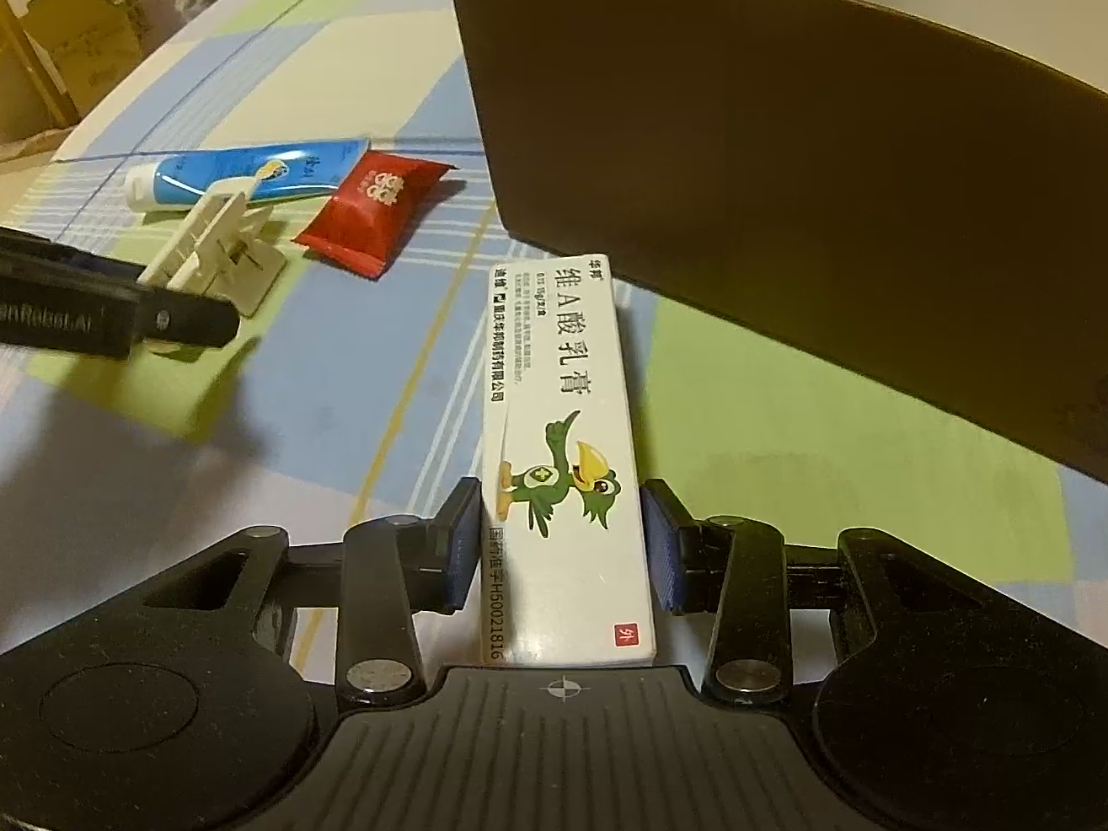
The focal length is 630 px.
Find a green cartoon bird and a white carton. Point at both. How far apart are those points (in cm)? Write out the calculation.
Green cartoon bird: pixel (543, 488), depth ≈ 13.4 cm
White carton: pixel (562, 545), depth ≈ 12.5 cm
Difference in the image plane ≈ 1.1 cm
Depth difference = 13.4 − 12.5 = 0.9 cm
Straight-line distance = √(difference in the image plane² + depth difference²) = √(1.1² + 0.9²) = 1.4 cm
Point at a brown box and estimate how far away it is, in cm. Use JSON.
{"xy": [890, 126], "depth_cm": 12.6}
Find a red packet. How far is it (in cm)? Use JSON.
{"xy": [361, 225], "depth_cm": 24.4}
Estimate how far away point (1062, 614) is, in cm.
13.0
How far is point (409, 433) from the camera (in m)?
0.196
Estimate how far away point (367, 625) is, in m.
0.067
